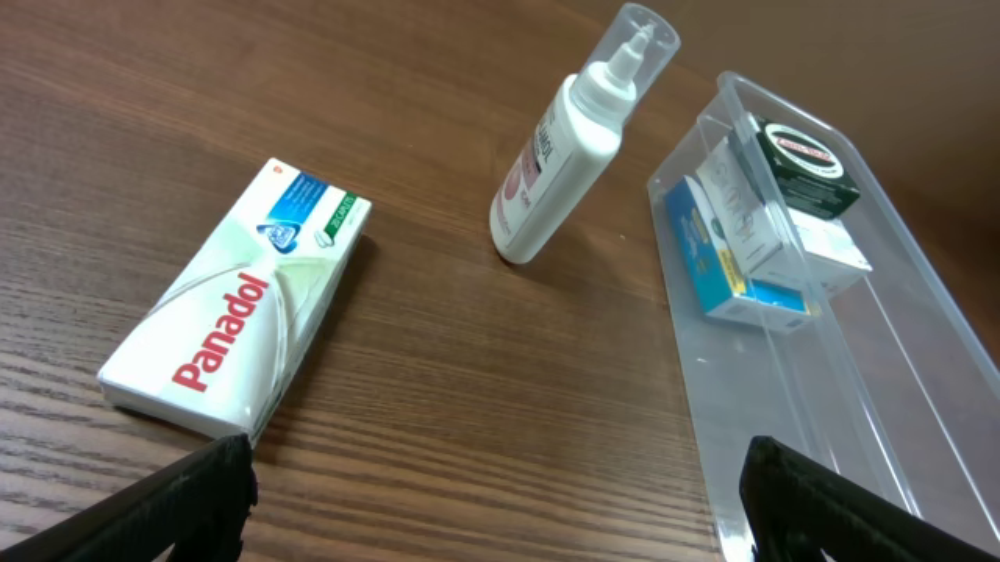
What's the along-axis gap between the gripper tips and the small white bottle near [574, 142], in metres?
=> 0.166 metres
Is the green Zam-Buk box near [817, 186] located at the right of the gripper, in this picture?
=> yes
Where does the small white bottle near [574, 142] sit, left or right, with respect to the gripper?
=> right
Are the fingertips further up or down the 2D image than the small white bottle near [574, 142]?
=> down
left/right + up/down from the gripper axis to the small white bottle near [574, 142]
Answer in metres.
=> right 0.034 metres, up 0.027 metres
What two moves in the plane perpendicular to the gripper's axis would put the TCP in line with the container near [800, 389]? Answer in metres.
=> right 0.135 metres, down 0.071 metres
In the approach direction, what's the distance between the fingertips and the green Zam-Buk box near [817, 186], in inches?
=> 9.4 inches
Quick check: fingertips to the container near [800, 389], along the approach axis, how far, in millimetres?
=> 112 millimetres
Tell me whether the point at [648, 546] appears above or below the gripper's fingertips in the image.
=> below
